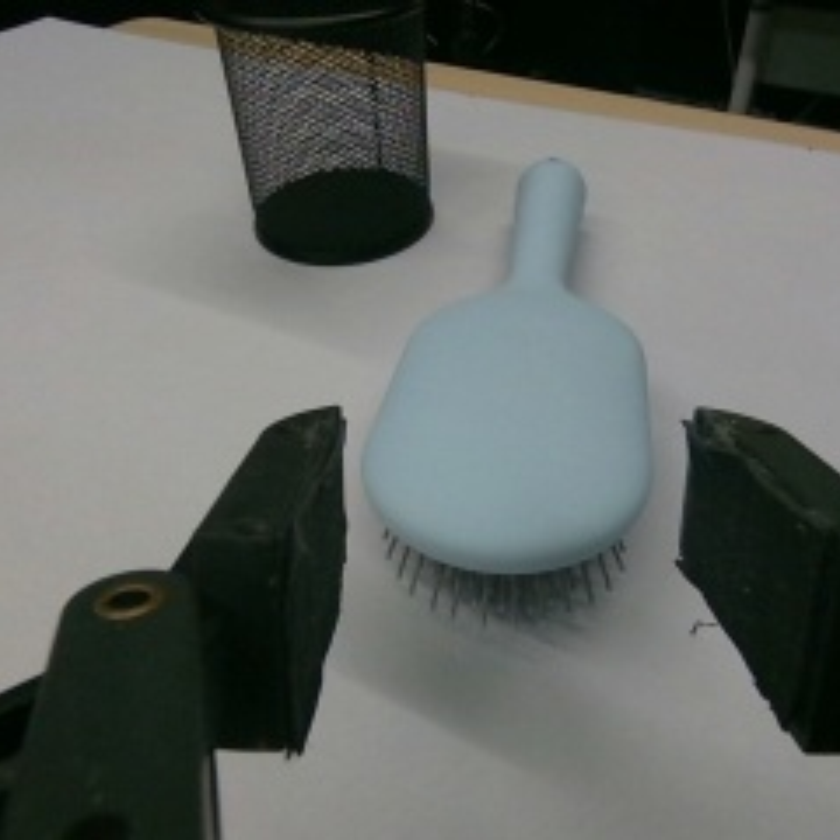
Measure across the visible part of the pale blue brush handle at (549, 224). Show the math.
True span ≈ 2.4 cm
Opposite edges: (514, 221), (577, 227)
Span in pixels = √((577 - 514)² + (227 - 221)²) = 63 px
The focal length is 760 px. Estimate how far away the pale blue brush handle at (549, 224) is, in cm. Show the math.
Depth = focal length × true span / span in pixels = 760 × 2.4 / 63 = 29.0 cm
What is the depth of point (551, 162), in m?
0.323
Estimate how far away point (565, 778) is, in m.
0.167
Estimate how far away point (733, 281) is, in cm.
30.9
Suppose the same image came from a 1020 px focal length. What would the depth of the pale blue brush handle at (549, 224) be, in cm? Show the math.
Depth = focal length × true span / span in pixels = 1020 × 2.4 / 63 = 38.9 cm
